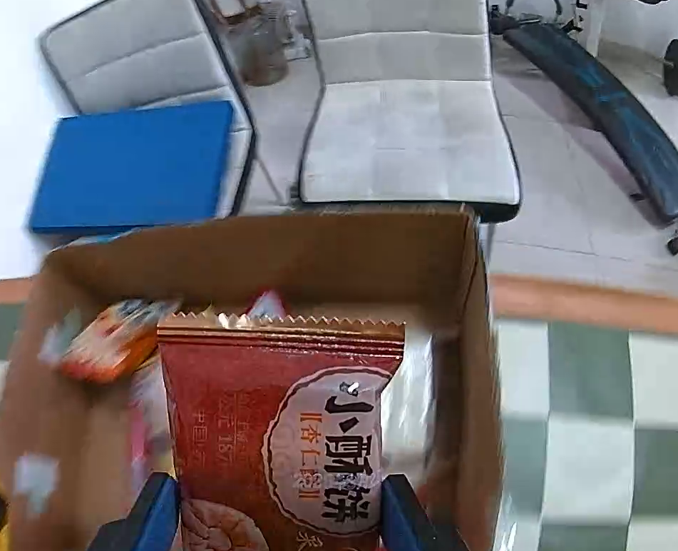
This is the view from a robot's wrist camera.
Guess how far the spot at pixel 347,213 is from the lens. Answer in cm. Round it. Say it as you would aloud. Twenty-eight centimetres.
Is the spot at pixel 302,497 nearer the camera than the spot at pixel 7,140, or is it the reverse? The spot at pixel 302,497.
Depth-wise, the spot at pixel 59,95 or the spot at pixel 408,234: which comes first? The spot at pixel 408,234.
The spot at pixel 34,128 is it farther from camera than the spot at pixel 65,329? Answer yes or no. Yes.
